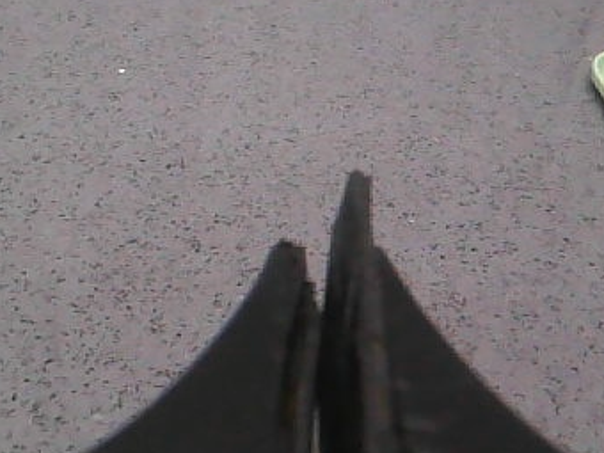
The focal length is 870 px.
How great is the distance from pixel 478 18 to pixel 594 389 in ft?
1.10

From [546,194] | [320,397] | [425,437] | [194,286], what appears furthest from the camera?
[546,194]

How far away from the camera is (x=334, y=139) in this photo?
0.48m

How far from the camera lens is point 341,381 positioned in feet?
0.35

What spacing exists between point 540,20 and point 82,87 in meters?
0.33

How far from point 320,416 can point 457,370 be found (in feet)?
0.09

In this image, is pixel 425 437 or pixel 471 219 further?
pixel 471 219

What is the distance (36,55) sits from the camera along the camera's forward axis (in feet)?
1.71

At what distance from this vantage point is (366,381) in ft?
0.29

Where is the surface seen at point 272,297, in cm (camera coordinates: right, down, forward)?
(-0.3, 0.8, 10.7)

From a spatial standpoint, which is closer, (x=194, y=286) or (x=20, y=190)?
(x=194, y=286)

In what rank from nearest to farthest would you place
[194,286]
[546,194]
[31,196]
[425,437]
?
[425,437] < [194,286] < [31,196] < [546,194]

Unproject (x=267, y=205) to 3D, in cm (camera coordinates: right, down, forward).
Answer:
(-1.7, -1.0, 42.8)

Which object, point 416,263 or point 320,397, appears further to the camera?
point 416,263

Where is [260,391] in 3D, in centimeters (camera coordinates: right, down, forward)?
(-0.4, 1.5, 8.3)

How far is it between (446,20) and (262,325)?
540mm

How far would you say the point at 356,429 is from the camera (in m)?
0.09

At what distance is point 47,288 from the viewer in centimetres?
37.6

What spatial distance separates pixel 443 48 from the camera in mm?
571

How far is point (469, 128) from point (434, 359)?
0.42 meters

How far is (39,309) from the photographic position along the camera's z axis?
1.204 ft

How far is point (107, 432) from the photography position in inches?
12.64
